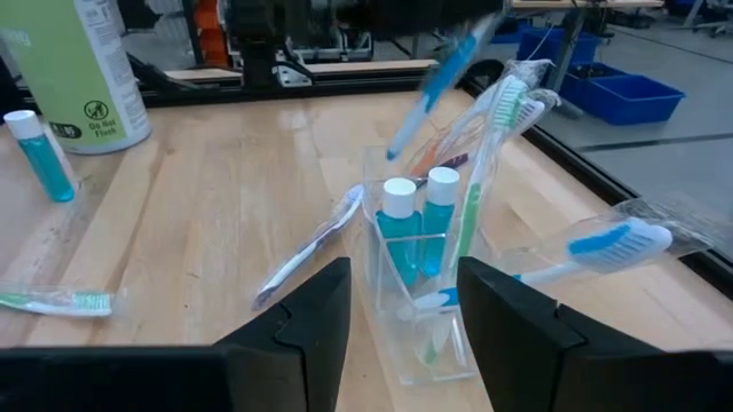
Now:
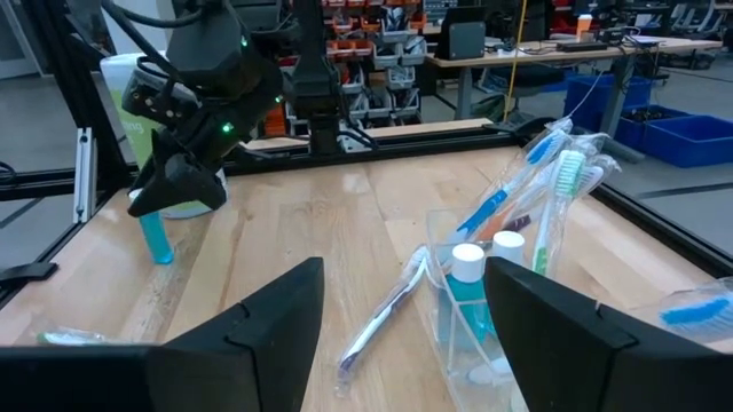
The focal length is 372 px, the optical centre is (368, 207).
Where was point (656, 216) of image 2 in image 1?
[583, 160]
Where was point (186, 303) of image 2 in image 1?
[89, 242]
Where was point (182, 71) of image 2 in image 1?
moved
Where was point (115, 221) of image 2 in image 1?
[4, 153]
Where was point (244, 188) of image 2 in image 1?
[166, 121]
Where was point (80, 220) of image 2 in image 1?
out of view
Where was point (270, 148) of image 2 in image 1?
[199, 78]
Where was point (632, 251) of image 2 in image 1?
[557, 191]
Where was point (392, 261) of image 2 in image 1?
[323, 198]
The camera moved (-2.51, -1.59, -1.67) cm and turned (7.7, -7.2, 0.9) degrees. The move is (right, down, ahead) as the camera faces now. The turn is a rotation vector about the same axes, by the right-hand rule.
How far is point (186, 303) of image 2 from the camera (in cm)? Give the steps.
In image 1: (89, 242)
Lens distortion: small
Without the rotation = (89, 242) rotated by (-7.7, 7.2, -0.9) degrees = (152, 292)
Shift in x = 152 - 186 = -34 px
Pixels from centre = 152 - 368 = -216 px
Depth = (focal length × move right - pixels from centre × move ahead) / shift = (372 × (-2.51) - (-216) × (-1.67)) / (-34) = (-933.72 - 360.72) / (-34) = -1294.44 / (-34) = 38.1 cm
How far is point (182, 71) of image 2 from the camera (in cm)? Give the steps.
In image 1: it moved, so can't triangulate
Estimated depth ≈ 30.3 cm
